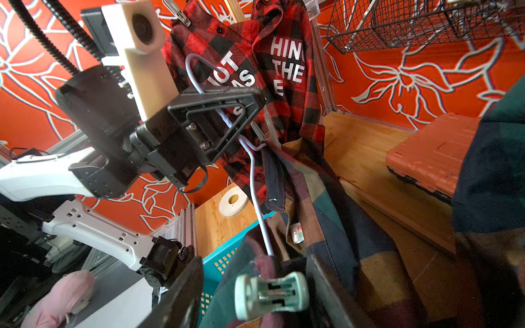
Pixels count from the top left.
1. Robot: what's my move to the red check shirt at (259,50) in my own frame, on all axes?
3 mm to the right, 109 mm up and 417 mm forward from the fingertips.
